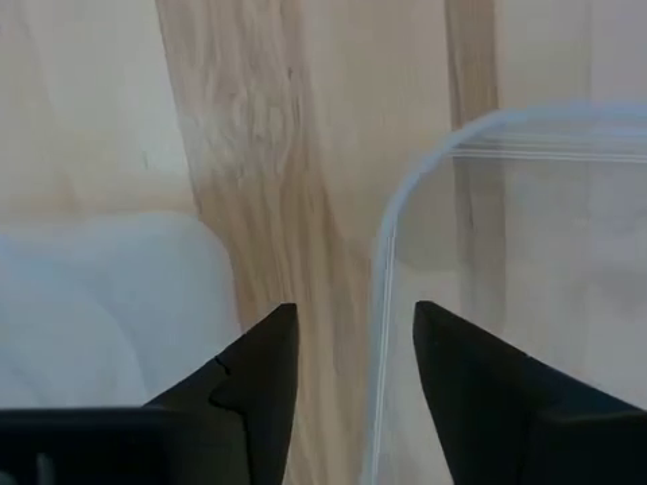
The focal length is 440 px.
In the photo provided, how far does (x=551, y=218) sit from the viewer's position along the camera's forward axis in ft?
0.532

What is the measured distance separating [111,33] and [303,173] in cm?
8.1

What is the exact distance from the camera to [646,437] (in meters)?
0.041

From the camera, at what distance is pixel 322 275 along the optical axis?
169mm

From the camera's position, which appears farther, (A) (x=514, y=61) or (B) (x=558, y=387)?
(A) (x=514, y=61)

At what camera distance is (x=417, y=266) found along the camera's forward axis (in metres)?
0.169

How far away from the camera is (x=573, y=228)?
163 mm

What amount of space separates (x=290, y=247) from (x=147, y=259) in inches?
2.16

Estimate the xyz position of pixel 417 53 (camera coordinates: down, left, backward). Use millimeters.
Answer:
(-64, -31, -147)

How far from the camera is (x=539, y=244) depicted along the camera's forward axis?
165 millimetres

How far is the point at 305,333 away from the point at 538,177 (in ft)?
0.345

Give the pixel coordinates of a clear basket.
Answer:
[581, 270]

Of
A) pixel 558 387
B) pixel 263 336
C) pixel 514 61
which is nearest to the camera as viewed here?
pixel 558 387

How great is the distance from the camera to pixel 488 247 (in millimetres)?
166

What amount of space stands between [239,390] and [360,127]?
11.3cm

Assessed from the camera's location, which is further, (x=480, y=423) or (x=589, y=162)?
(x=589, y=162)

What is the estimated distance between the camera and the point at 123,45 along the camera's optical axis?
0.149 meters

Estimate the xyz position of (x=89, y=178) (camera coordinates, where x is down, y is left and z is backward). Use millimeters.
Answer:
(-24, 88, -162)
